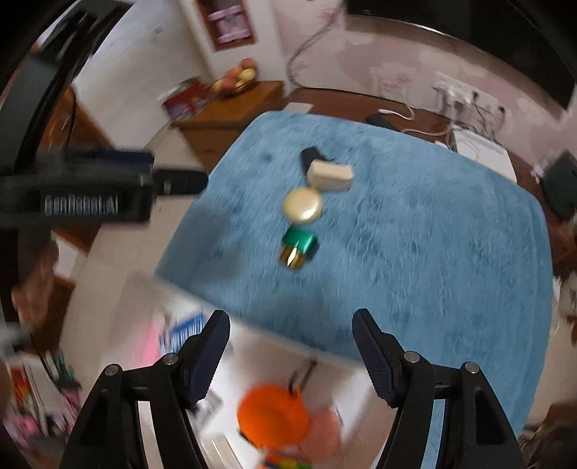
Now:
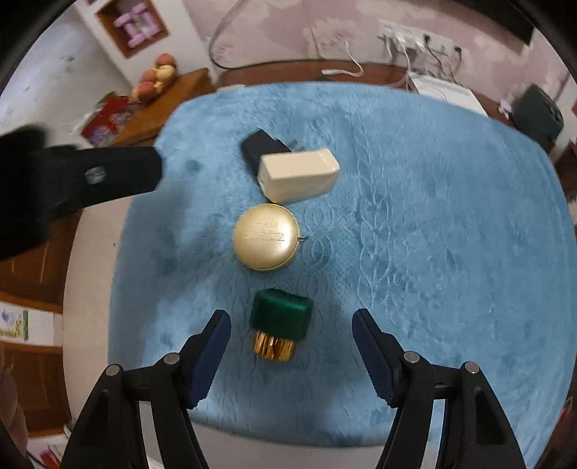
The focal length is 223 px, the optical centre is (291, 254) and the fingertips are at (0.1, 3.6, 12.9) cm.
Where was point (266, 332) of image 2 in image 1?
[289, 246]
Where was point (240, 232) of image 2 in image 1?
[289, 199]
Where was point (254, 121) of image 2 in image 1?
[312, 139]
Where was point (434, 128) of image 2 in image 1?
[432, 168]
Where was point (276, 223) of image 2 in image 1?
[310, 199]
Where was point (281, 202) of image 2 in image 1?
[316, 189]
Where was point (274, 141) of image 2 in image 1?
[321, 156]
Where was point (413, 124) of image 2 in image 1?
[416, 162]
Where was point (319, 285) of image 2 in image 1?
[326, 237]
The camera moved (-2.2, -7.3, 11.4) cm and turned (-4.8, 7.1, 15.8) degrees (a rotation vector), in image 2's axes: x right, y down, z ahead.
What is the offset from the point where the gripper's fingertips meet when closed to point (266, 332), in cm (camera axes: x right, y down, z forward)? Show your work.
Same point in image 1: (289, 246)
Lens distortion: small
With the camera's turn undone = (289, 246) rotated by (4.8, -7.1, -15.8) degrees = (257, 232)
Disparity in y = 232 - 332 = -100 px
Pixels from centre = 232 - 254 = -22 px
Depth = (focal length * move down - pixels from centre * move ahead) / disparity = (223 * (-7.3) - (-22) * 11.4) / (-100) = (-1627.9 - (-250.8)) / (-100) = -1377.1 / (-100) = 13.8 cm
Right of the camera ≈ -1.6 cm
Down from the camera ≈ 5.1 cm
Offset = (right, down, depth) - fingertips = (-1.6, 5.1, 13.8) - (0.1, 3.6, 12.9) = (-1.7, 1.5, 0.9) cm
Between the fingers? maybe
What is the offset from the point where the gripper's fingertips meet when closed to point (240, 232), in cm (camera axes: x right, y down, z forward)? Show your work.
Same point in image 1: (289, 199)
Lens distortion: small
With the camera's turn undone = (289, 199) rotated by (4.8, -7.1, -15.8) degrees = (243, 185)
Disparity in y = 185 - 232 = -47 px
Pixels from centre = 185 - 254 = -69 px
Depth = (focal length * move down - pixels from centre * move ahead) / disparity = (223 * (-7.3) - (-69) * 11.4) / (-47) = (-1627.9 - (-786.6)) / (-47) = -841.3 / (-47) = 17.9 cm
Right of the camera = (x - centre x) * depth / focal length = (240 - 291) * 17.9 / 223 = -4.1 cm
Down from the camera = (y - centre y) * depth / focal length = (232 - 254) * 17.9 / 223 = -1.8 cm
Offset = (right, down, depth) - fingertips = (-4.1, -1.8, 17.9) - (0.1, 3.6, 12.9) = (-4.2, -5.4, 5.0) cm
Between the fingers? no
